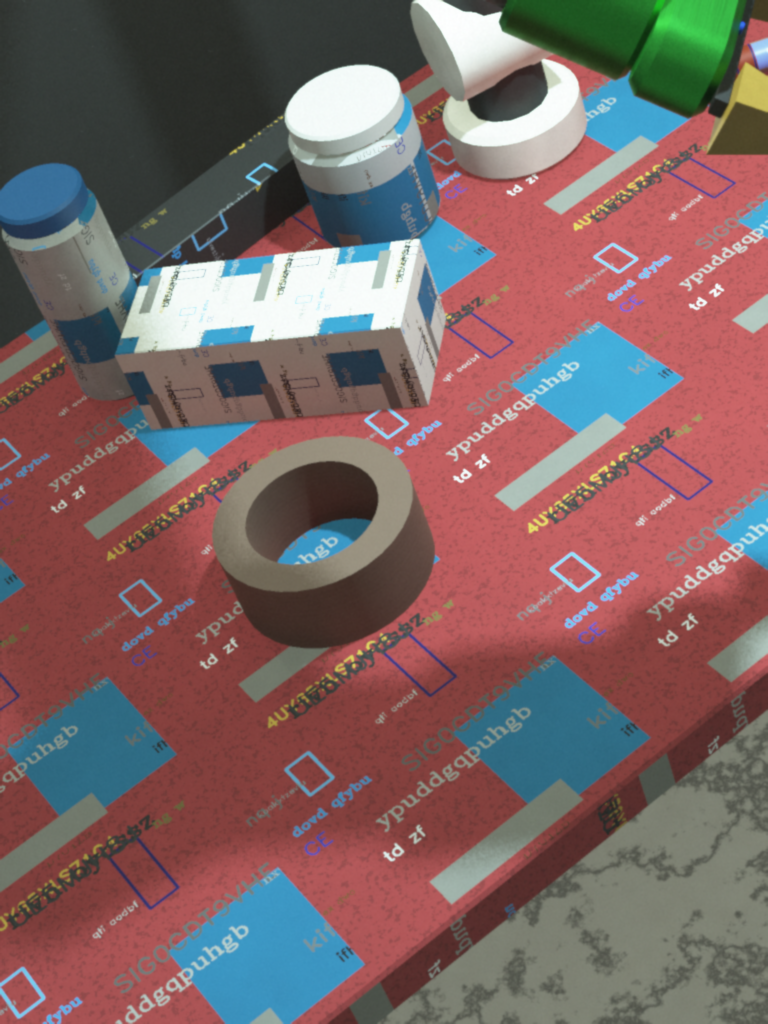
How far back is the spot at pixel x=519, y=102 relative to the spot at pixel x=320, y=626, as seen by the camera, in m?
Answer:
The spot at pixel x=519, y=102 is 0.23 m farther back.
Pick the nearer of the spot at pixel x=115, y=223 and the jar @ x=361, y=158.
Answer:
I'd say the jar @ x=361, y=158.
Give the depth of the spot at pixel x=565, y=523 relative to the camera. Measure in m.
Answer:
Depth: 1.17 m.
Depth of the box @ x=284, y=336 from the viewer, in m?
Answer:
It's roughly 1.24 m from the lens.
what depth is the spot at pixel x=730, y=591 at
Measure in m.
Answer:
Maybe 1.11 m.
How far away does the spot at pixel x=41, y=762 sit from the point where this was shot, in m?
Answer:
It's about 1.16 m away.
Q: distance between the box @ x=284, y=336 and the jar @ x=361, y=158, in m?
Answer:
Roughly 0.15 m in a straight line.
